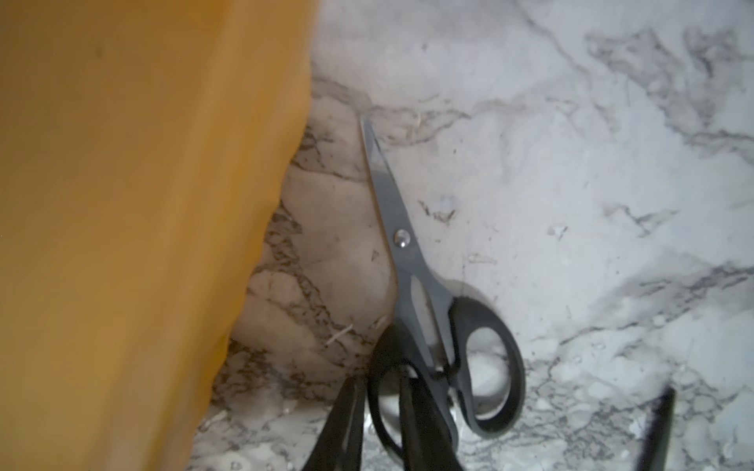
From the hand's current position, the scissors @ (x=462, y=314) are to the right.
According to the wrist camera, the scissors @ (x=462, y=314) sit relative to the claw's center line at 2.1 cm up.
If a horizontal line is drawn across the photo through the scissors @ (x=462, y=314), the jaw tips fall below it.
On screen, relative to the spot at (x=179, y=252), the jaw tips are lower.
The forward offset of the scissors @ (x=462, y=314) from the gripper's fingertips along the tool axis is 1.3 cm.
